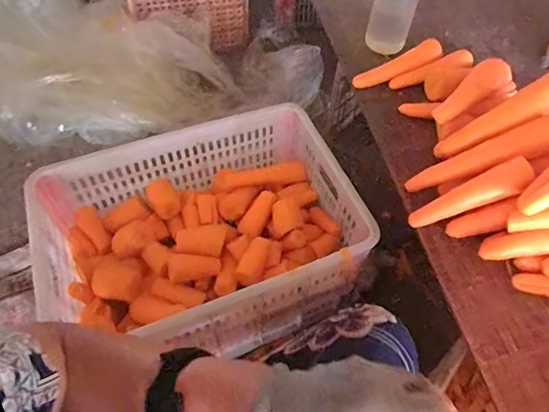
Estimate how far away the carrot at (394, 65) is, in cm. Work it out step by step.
Endpoints: (354, 88), (441, 44)
True span: about 18.4 cm
Span in the image = sqrt((441 - 354)^2 + (88 - 44)^2) = 97 px
Focal length: about 440 px
Distance from the camera = focal length * true span / span in the image = 440 * 18.4 / 97 = 83.5 cm
